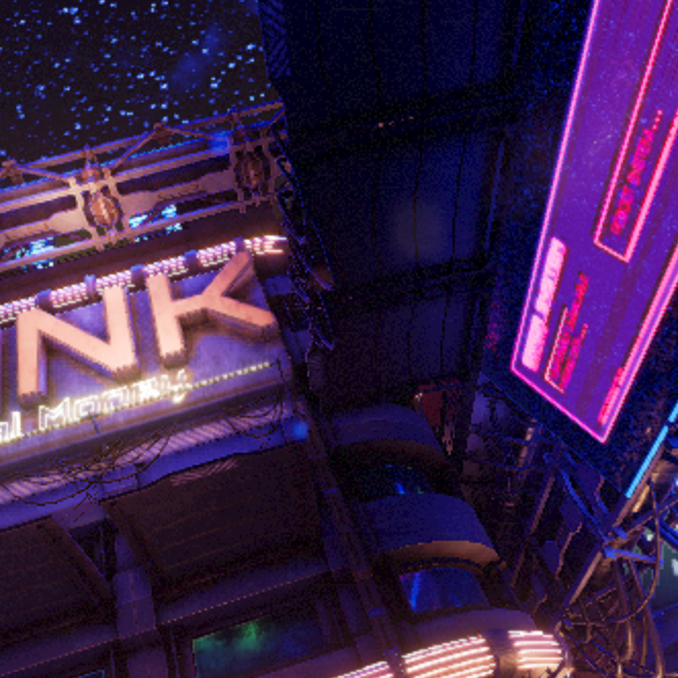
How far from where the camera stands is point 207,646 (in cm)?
1520

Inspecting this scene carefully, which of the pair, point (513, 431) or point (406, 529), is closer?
point (406, 529)

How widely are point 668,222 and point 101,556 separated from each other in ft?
47.6

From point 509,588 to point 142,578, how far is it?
9.35 metres

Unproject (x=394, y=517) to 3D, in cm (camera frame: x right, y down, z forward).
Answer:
(123, 431, 1646)

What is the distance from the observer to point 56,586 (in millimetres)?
13917

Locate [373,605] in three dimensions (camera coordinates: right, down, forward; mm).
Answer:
(663, 5843, 14947)

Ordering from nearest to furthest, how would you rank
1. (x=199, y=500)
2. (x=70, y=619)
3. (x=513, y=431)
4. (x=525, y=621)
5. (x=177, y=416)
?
(x=199, y=500) < (x=70, y=619) < (x=525, y=621) < (x=177, y=416) < (x=513, y=431)

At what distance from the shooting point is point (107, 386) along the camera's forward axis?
17.9m

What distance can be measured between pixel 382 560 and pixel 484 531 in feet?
12.1

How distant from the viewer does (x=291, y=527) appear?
15.3 m

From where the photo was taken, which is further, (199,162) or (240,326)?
(199,162)

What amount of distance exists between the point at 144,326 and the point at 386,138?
10.4 meters

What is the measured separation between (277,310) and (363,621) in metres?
9.96

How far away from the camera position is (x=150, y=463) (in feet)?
55.1

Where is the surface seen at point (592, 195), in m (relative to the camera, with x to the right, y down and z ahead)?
(4.21, -2.45, 11.54)

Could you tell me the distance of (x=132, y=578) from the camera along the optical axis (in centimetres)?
1536

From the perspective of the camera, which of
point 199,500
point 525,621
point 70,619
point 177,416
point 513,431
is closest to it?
point 199,500

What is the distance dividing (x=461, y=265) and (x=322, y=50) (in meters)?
6.46

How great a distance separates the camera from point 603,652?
68.0 ft

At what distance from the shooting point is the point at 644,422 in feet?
44.2

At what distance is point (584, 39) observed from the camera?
1010 cm

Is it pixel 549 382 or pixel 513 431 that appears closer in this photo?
pixel 549 382
